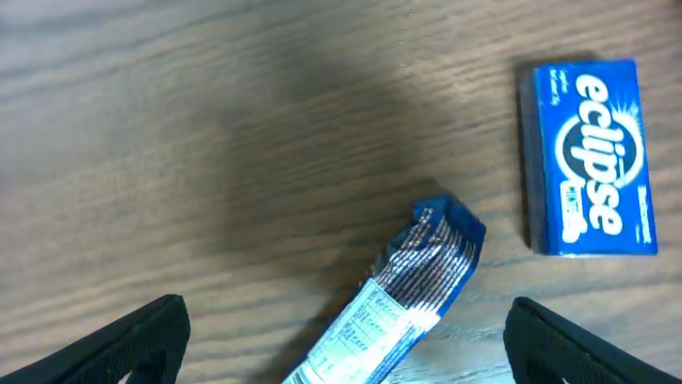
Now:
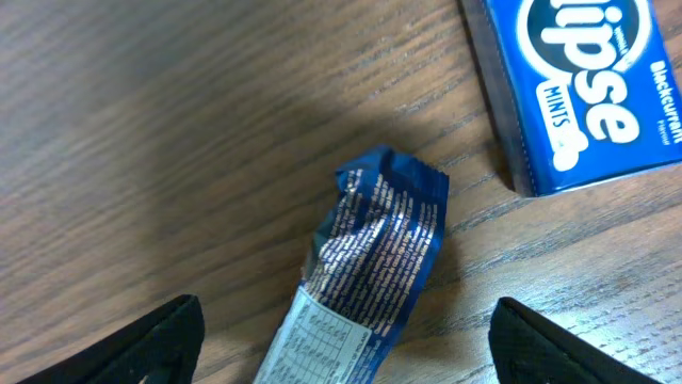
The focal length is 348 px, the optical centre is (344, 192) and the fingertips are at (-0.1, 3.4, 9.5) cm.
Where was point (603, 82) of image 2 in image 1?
[605, 191]
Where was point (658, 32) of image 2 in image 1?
[646, 168]
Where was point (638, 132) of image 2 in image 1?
[621, 230]
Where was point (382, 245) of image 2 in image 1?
[436, 262]
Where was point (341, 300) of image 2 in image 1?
[401, 293]
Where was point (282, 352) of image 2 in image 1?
[351, 320]
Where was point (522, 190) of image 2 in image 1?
[536, 248]
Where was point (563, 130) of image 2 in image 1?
[572, 216]
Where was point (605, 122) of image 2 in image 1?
[601, 217]
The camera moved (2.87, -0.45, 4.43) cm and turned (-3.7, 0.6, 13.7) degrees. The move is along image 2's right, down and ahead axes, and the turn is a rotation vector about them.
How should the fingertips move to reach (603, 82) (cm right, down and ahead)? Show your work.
Same point in image 1: (605, 191)
Lens distortion: small
With the camera's turn undone = (605, 191) rotated by (3.7, -0.6, -13.7) degrees = (591, 107)
Disparity in y = 107 - 82 = 25 px
Pixels from centre = 107 - 192 = -85 px
Depth = (focal length × move down - pixels from centre × move ahead) / disparity = (348 × (-0.45) - (-85) × 4.43) / 25 = (-156.6 - (-376.55)) / 25 = 219.95 / 25 = 8.8 cm
Right of the camera ≈ 6.7 cm
Down from the camera ≈ -2.8 cm
Offset = (right, down, depth) - fingertips = (6.7, -2.8, 8.8) - (-0.1, 3.4, 9.5) = (6.8, -6.2, -0.7) cm
Would the fingertips close on that exact spot? no
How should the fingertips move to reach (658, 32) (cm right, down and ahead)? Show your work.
Same point in image 1: (646, 168)
Lens distortion: small
With the camera's turn undone = (646, 168) rotated by (3.7, -0.6, -13.7) degrees = (627, 75)
Disparity in y = 75 - 32 = 43 px
Pixels from centre = 75 - 192 = -117 px
Depth = (focal length × move down - pixels from centre × move ahead) / disparity = (348 × (-0.45) - (-117) × 4.43) / 43 = (-156.6 - (-518.31)) / 43 = 361.71 / 43 = 8.4 cm
Right of the camera = (x - centre x) × depth / focal length = (658 - 344) × 8.4 / 348 = 7.6 cm
Down from the camera = (y - centre y) × depth / focal length = (32 - 192) × 8.4 / 348 = -3.9 cm
Offset = (right, down, depth) - fingertips = (7.6, -3.9, 8.4) - (-0.1, 3.4, 9.5) = (7.7, -7.3, -1.1) cm
Would the fingertips close on that exact spot? no
